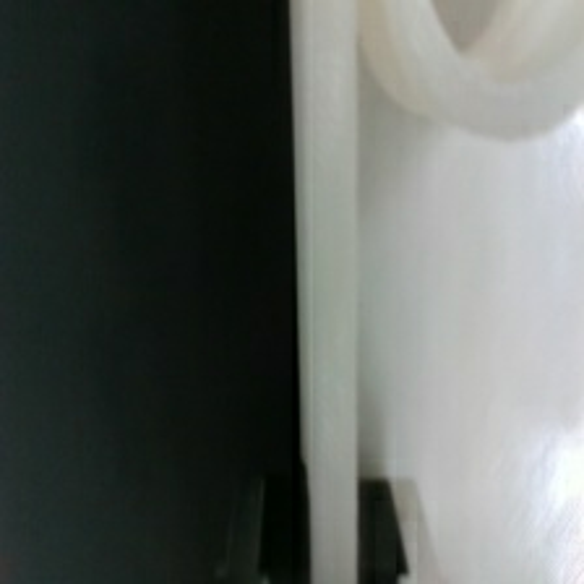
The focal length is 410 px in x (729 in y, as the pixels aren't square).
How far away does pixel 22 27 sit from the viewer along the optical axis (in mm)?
95
